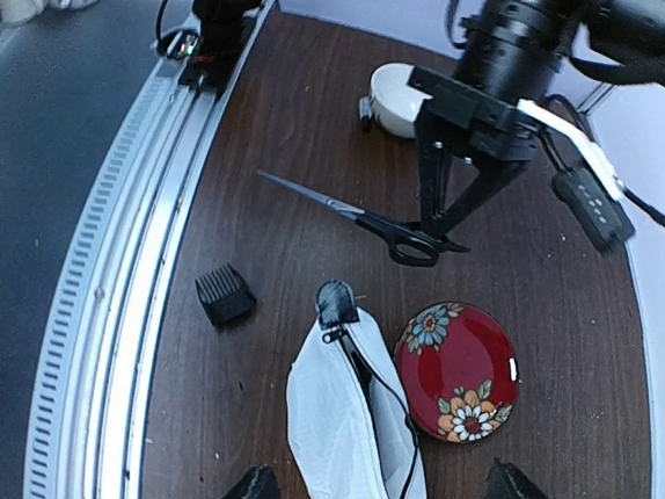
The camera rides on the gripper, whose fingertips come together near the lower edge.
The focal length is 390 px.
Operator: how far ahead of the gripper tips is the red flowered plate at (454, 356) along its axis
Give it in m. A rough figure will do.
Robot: 0.30 metres
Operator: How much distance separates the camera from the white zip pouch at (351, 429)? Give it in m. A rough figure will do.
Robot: 0.31 metres
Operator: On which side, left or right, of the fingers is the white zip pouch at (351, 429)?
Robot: left
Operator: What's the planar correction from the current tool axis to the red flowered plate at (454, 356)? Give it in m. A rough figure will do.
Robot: 0.08 metres right, then 0.17 metres down
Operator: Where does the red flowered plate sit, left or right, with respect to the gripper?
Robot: right
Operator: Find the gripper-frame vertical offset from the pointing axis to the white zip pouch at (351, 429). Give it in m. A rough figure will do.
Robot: 0.15 metres down
